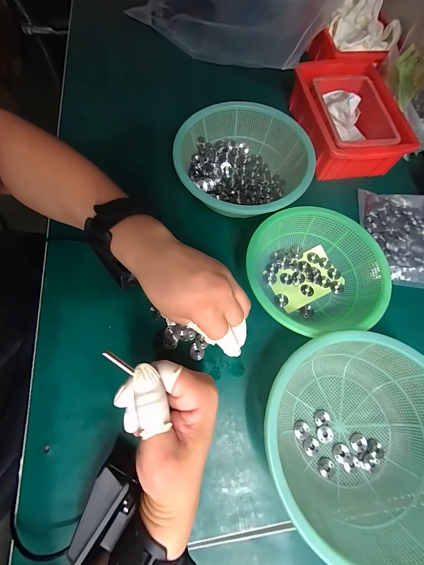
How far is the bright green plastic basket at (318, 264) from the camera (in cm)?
29.4
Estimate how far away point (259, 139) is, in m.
0.314
